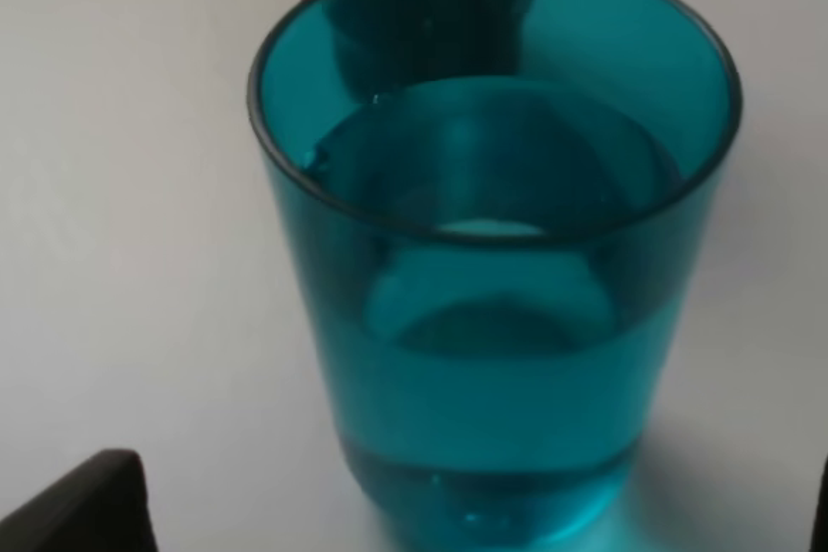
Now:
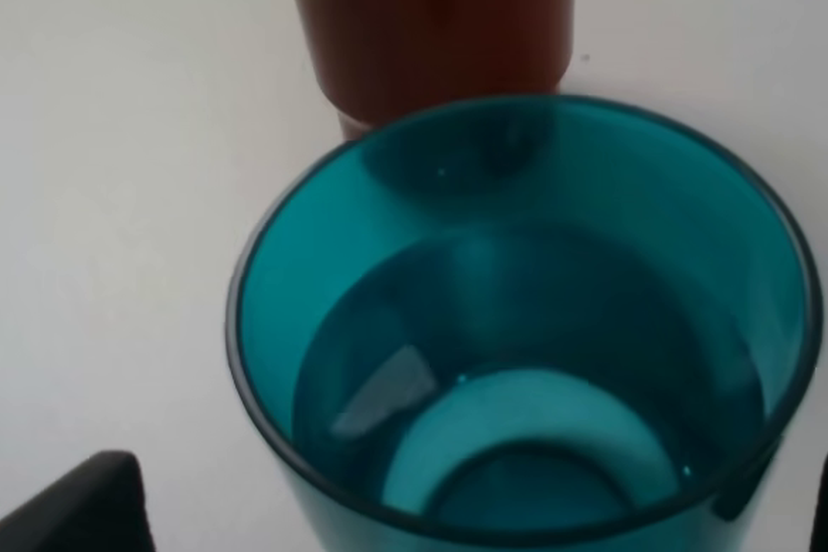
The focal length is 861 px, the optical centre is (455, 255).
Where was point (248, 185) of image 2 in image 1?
[227, 95]
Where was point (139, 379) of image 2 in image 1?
[119, 256]
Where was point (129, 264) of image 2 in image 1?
[110, 158]
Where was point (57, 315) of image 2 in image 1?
[39, 198]
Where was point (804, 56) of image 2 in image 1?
[747, 13]
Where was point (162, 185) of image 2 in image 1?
[143, 90]
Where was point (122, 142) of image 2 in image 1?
[105, 51]
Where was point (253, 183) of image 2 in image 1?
[231, 94]
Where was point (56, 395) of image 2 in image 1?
[37, 266]
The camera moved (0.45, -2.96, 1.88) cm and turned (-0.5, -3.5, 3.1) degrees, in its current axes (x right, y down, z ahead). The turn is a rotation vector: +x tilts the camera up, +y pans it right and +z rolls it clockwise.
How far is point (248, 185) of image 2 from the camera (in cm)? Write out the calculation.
Match in image 1: (227, 95)
Lens distortion: small
Without the rotation = (227, 95) rotated by (0.5, 3.5, -3.1) degrees = (274, 101)
Parallax in y = 101 − 185 = -84 px
Pixels from centre = 101 − 255 = -154 px
Depth = (focal length × move down − pixels from centre × move ahead) / parallax = (861 × (-2.96) − (-154) × 1.88) / (-84) = (-2548.56 − (-289.52)) / (-84) = -2259.04 / (-84) = 26.9 cm
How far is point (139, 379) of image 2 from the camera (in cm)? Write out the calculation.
Match in image 1: (119, 256)
Lens distortion: small
Without the rotation = (119, 256) rotated by (0.5, 3.5, -3.1) degrees = (179, 265)
Parallax in y = 265 − 379 = -114 px
Pixels from centre = 265 − 255 = 10 px
Depth = (focal length × move down − pixels from centre × move ahead) / parallax = (861 × (-2.96) − 10 × 1.88) / (-114) = (-2548.56 − 18.8) / (-114) = -2567.36 / (-114) = 22.5 cm
